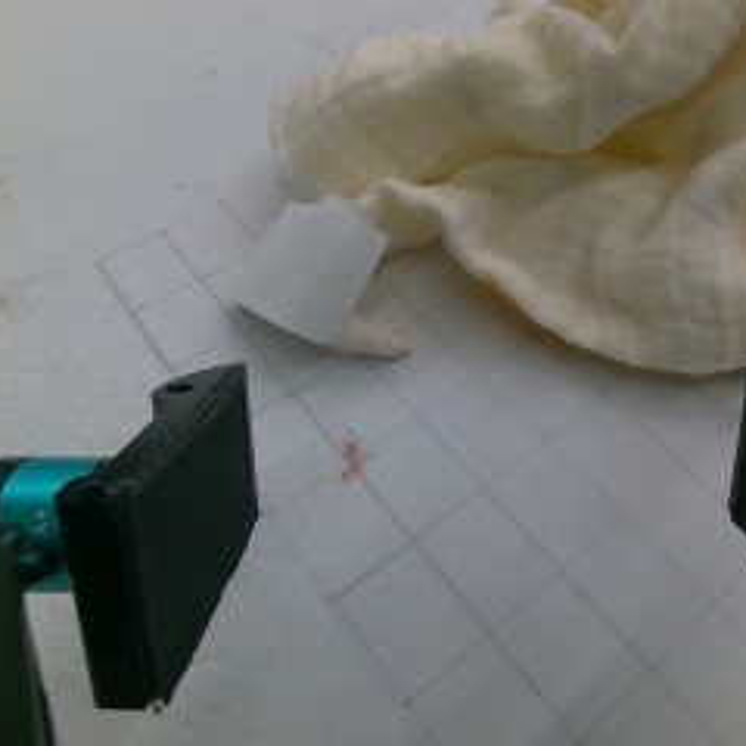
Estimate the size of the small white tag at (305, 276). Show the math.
Physical size ≈ 3.5 cm
Endpoints: (280, 323), (347, 201)
Size in the image = √((347 − 280)² + (323 − 201)²) = 139 px
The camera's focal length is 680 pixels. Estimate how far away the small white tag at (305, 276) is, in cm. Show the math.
Depth = focal length × physical size / size in the image = 680 × 3.5 / 139 = 17.1 cm
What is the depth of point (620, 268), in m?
0.161
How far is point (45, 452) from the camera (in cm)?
15.1
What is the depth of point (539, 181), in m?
0.179
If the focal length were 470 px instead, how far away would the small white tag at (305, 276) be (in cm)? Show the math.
Depth = focal length × physical size / size in the image = 470 × 3.5 / 139 = 11.8 cm
